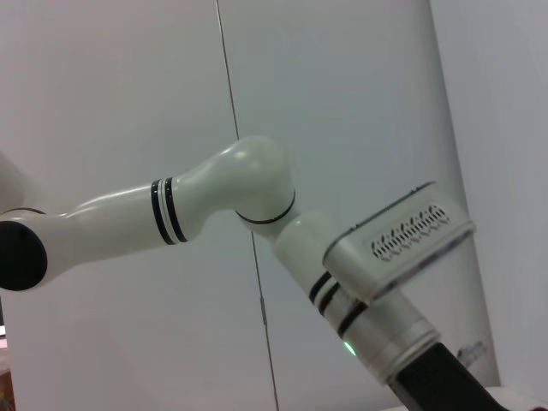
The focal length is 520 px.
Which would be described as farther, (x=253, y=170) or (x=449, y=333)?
(x=449, y=333)

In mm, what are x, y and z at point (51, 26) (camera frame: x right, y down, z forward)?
(-351, -279, 808)

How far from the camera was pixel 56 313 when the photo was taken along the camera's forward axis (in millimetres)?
784

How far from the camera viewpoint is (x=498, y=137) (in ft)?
2.65

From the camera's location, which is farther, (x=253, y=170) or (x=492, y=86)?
(x=492, y=86)

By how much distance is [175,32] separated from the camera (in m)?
0.85

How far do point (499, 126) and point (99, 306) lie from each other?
2.203 feet

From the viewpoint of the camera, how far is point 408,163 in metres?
0.91

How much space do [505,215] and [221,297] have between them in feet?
1.53

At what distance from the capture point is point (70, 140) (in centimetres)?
79.8

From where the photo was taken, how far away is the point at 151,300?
2.665 feet

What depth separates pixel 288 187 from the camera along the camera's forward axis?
1.477ft

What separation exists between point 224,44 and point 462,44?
0.39 meters

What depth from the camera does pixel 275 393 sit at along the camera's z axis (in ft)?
2.74

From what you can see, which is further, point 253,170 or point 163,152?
point 163,152

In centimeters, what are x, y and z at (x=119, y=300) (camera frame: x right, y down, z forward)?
(-24.7, 14.5, 80.2)

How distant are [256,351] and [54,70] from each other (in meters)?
0.54

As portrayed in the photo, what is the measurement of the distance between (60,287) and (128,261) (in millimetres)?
104

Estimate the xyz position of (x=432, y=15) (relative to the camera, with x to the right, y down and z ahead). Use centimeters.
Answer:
(27.0, -33.8, 92.4)

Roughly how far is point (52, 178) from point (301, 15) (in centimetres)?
48.5

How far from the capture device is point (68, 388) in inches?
30.68
